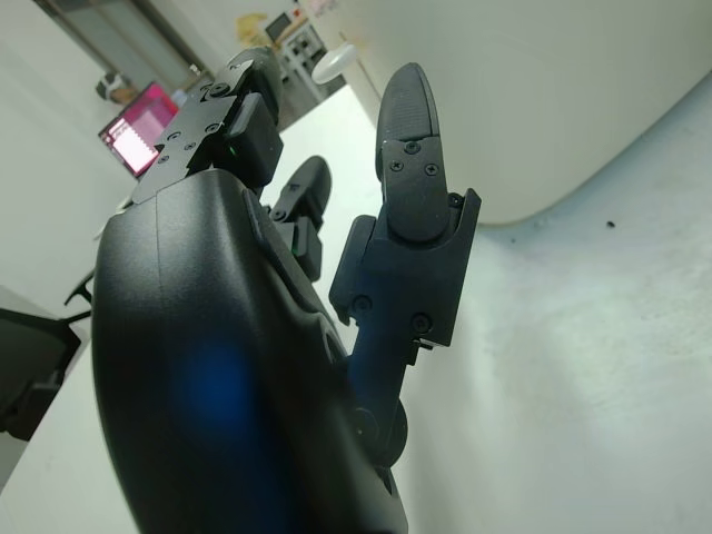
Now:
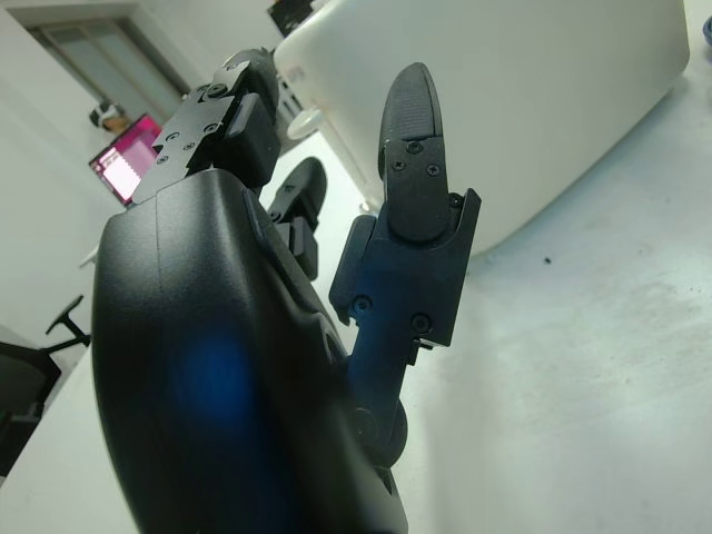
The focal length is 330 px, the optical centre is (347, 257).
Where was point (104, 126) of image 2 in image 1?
[111, 98]
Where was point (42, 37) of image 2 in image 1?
[48, 5]
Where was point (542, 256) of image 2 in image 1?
[604, 219]
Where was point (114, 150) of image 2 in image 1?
[122, 121]
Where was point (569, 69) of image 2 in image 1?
[643, 1]
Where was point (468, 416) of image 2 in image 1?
[519, 395]
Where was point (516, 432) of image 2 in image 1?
[578, 413]
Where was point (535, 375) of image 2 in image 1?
[599, 351]
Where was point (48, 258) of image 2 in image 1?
[63, 231]
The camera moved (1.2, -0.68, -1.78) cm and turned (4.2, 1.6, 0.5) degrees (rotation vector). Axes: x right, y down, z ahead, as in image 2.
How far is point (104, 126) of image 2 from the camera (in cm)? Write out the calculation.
In image 1: (111, 98)
Lens distortion: small
Corrected for the turn = (111, 98) rotated by (-4.2, -1.6, -0.5) degrees = (103, 126)
Shift in x = 103 - 104 = -1 px, too small to triangulate
Estimated depth: about 262.5 cm
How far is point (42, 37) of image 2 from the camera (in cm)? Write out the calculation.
In image 1: (48, 5)
Lens distortion: too large to triangulate
Estimated depth: about 258.7 cm
